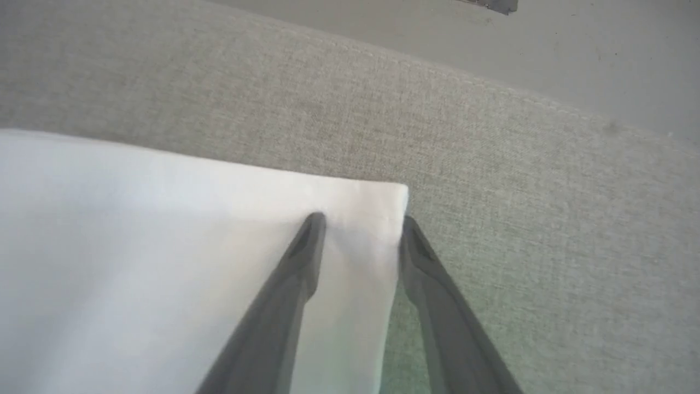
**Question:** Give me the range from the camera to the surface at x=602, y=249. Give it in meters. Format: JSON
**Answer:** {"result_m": 0.108}

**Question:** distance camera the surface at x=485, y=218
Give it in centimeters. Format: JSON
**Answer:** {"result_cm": 10.8}

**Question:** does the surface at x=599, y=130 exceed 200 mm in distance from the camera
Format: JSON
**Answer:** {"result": false}

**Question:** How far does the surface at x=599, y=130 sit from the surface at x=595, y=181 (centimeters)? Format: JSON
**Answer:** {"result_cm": 2.9}

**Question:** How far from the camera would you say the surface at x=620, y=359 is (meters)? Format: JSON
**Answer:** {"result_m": 0.102}

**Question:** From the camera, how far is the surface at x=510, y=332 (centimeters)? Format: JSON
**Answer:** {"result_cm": 9.8}

